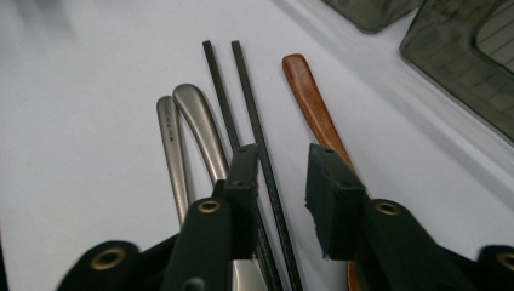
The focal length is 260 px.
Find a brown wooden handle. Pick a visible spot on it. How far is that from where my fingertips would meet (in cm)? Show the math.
Where the fingertips would meet: pixel (277, 161), depth ≈ 11.2 cm
Brown wooden handle: pixel (301, 79), depth ≈ 16.7 cm
Ahead = object depth − fingertip depth = 16.7 − 11.2 = 5.5 cm
Right of the fingertips ≈ 1.9 cm
Down from the fingertips ≈ -4.9 cm
Distance = √(ahead² + right² + down²) = √(5.5² + 1.9² + (-4.9)²) = 7.6 cm
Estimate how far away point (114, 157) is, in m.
0.163
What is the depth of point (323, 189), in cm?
8.3
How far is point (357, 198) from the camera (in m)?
0.072
